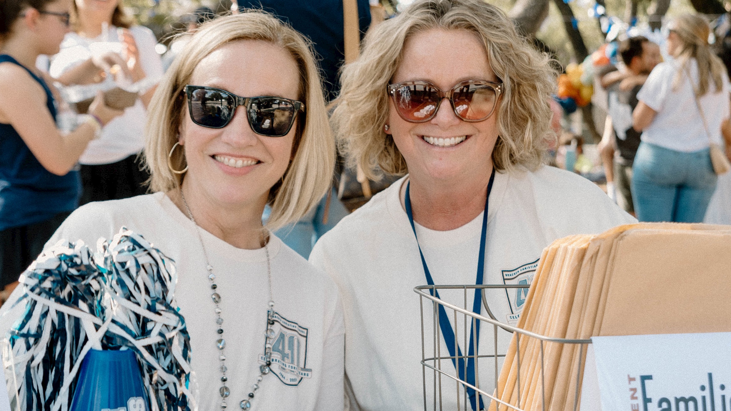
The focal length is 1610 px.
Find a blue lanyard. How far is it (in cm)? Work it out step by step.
Location: (445, 318)
Edge pixels: (407, 184), (471, 408)
Size in pixels = sqrt((471 - 407)^2 + (408 - 184)^2) = 233 px
True size ≈ 29.1 cm
Distance from the camera = focal length * true size / size in pixels = 1610 * 29.1 / 233 = 201.1 cm
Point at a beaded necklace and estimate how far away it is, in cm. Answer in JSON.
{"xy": [223, 343], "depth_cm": 205.3}
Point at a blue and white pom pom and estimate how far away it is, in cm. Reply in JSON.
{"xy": [106, 321], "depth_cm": 136.7}
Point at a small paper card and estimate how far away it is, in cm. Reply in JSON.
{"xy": [700, 407], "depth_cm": 150.2}
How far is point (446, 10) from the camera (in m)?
2.242
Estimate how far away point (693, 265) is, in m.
1.488
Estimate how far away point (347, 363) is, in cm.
220.4
